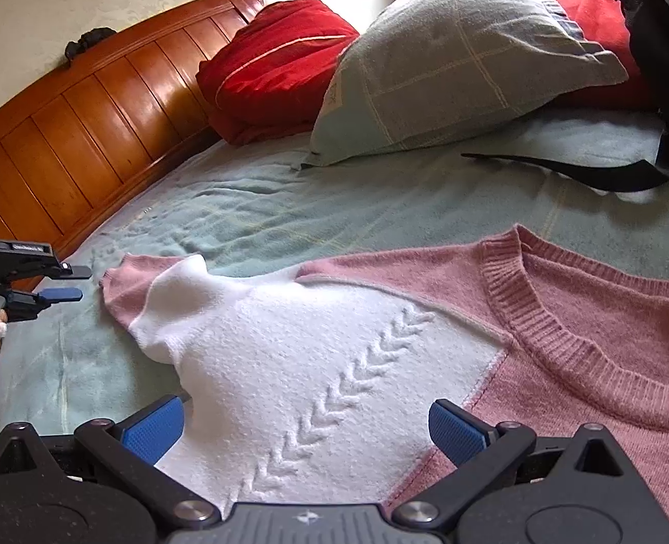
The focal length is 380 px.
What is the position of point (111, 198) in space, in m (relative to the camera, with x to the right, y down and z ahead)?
(-0.691, -0.248, 1.036)

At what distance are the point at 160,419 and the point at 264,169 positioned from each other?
58.5cm

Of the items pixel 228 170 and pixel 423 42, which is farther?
pixel 228 170

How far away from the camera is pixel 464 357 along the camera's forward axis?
0.181 m

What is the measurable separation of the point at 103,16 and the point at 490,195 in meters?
1.429

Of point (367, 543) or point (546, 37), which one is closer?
point (367, 543)

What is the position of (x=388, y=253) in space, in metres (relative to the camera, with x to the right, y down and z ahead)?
(0.039, -0.014, 0.277)

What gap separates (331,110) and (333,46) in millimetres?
466

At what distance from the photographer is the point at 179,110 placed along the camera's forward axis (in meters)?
1.149

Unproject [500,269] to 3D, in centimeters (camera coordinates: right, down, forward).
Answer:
(10.0, -0.3, 21.5)

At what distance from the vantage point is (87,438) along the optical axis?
2.72 inches

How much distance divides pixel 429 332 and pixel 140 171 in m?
1.174

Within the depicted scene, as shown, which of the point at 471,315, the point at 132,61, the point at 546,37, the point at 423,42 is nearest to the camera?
the point at 471,315

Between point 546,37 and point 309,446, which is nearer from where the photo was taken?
point 309,446

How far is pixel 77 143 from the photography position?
93.6 centimetres

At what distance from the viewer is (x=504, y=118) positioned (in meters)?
0.375

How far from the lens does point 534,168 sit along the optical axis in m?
0.313

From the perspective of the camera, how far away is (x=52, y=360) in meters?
0.401

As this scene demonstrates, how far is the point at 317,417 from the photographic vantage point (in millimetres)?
186

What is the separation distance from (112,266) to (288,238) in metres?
0.379

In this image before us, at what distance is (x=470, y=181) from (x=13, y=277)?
18.44 inches

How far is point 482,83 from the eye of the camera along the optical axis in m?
0.360

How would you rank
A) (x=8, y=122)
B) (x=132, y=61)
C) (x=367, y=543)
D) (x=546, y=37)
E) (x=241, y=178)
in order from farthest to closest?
(x=132, y=61)
(x=8, y=122)
(x=241, y=178)
(x=546, y=37)
(x=367, y=543)
